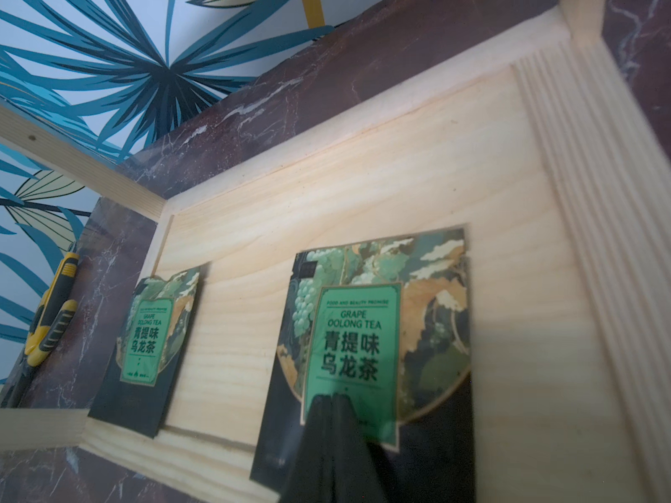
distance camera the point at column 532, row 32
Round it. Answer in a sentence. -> The camera's distance to the point at column 532, row 32 comes out to 12 centimeters.
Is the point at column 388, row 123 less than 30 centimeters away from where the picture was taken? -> Yes
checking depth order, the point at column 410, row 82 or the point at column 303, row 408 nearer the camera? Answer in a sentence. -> Looking at the point at column 410, row 82 and the point at column 303, row 408, what sits nearer the lens is the point at column 303, row 408.
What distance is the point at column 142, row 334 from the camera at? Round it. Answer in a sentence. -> Measured from the camera, the point at column 142, row 334 is 19 centimeters away.
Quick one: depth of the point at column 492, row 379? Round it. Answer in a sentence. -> The estimated depth of the point at column 492, row 379 from the camera is 9 centimeters.
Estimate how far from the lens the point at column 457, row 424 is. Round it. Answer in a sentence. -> The point at column 457, row 424 has a depth from the camera of 8 centimeters.
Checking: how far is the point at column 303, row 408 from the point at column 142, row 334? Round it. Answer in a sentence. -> Measured point to point, the point at column 303, row 408 and the point at column 142, row 334 are 14 centimeters apart.
